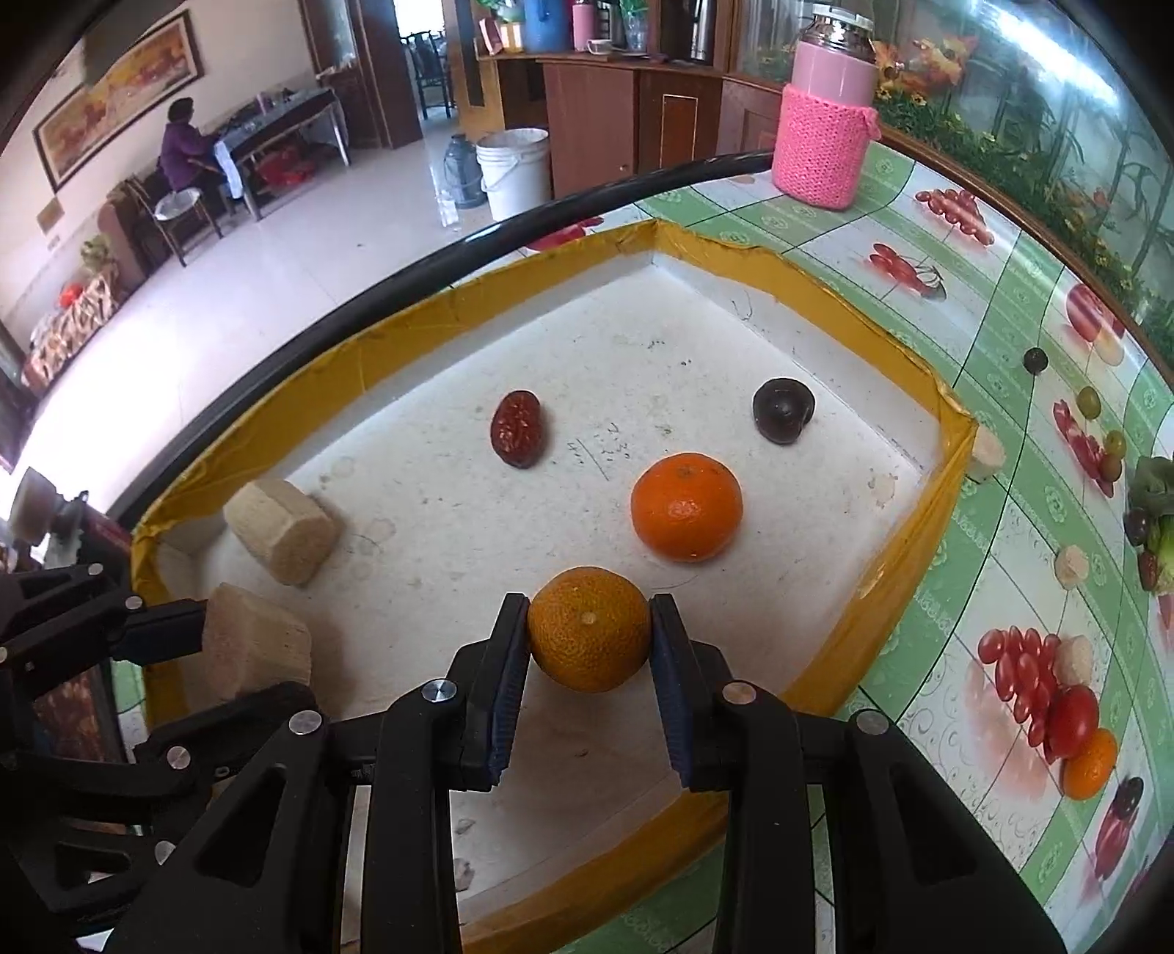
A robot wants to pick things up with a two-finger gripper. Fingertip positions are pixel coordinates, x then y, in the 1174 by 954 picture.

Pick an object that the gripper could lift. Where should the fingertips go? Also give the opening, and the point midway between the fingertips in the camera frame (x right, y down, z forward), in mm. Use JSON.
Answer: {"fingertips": [[601, 491], [759, 551]], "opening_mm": 57, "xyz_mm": [32, 10, 146]}

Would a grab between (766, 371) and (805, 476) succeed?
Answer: Yes

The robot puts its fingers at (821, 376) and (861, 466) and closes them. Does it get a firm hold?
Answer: No

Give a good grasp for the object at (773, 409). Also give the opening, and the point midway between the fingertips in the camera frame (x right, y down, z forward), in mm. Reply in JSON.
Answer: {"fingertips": [[728, 392], [826, 447]], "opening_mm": 46, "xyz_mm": [78, -28, 168]}

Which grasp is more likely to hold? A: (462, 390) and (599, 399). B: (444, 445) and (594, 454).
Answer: B

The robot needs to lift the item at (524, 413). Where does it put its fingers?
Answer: [[466, 437], [572, 433]]

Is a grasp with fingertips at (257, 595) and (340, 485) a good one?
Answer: Yes

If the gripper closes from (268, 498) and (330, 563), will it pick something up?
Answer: Yes

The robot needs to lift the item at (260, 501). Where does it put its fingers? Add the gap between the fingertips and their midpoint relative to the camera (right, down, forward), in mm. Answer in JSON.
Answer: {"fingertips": [[226, 591], [368, 464]], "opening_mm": 81, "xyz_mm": [-112, 15, 147]}

